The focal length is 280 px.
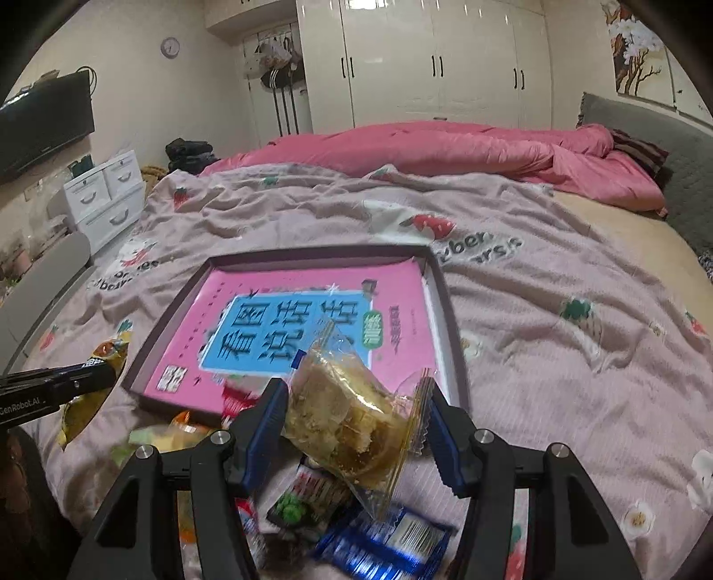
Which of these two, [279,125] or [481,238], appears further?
[279,125]

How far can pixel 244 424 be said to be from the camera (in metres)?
0.08

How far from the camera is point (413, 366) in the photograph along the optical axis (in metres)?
0.22

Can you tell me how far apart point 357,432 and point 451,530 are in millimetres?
101

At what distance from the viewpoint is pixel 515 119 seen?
1.78m

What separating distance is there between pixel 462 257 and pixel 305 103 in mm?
3215

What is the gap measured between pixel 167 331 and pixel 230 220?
28.6 centimetres

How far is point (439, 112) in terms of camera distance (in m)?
1.93

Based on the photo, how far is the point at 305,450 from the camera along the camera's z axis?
10.0 cm

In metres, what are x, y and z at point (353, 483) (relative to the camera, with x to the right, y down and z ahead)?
(0.000, 0.067, 0.093)

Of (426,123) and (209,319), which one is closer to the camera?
(209,319)

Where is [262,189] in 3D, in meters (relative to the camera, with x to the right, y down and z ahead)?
(-0.210, -0.282, 0.561)

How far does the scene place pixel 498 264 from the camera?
0.964 feet

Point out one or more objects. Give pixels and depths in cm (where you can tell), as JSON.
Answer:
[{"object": "dark shallow tray", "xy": [450, 312], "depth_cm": 23.1}, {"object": "wall television", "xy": [45, 121]}, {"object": "green-printed packet", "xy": [303, 502], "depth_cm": 13.8}, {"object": "blue packet", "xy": [383, 542], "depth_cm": 11.1}, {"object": "crumbly yellow cake", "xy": [346, 411], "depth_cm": 9.7}, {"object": "rumpled pink duvet", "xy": [446, 152], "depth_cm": 61.3}]

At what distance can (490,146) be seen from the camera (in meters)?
0.62

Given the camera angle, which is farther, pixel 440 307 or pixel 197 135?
pixel 197 135

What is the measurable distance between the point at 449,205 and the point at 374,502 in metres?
0.46

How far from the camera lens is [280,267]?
1.148 ft
